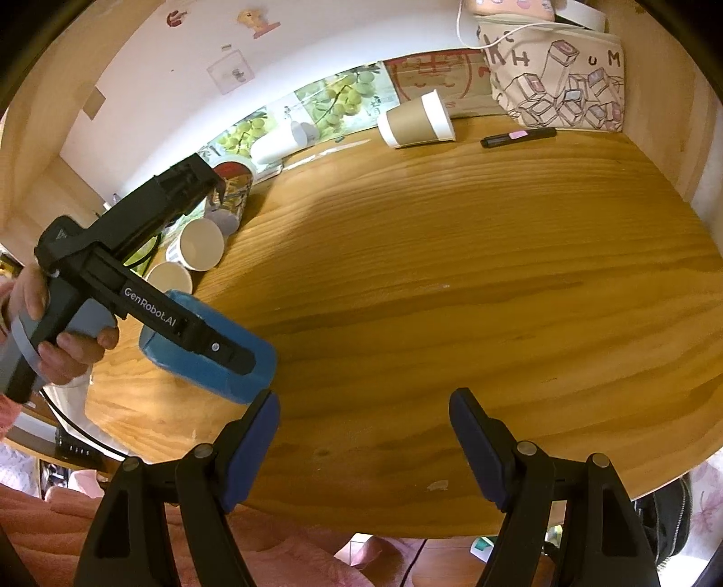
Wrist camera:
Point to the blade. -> This photo doesn't show any blade.
